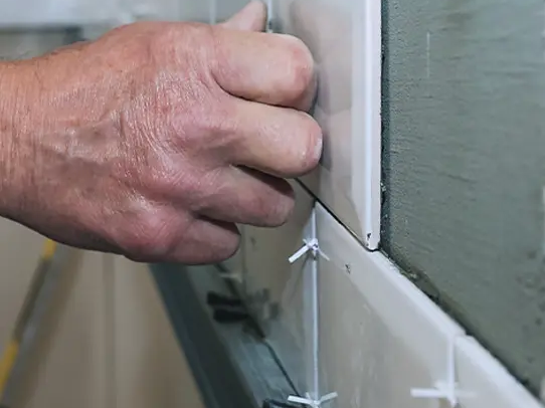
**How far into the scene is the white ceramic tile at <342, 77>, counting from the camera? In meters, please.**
0.49 m or so.

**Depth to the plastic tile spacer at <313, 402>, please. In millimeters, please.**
It's roughly 547 mm from the lens.

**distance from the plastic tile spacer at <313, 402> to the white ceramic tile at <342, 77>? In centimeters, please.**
Roughly 14 cm in a straight line.

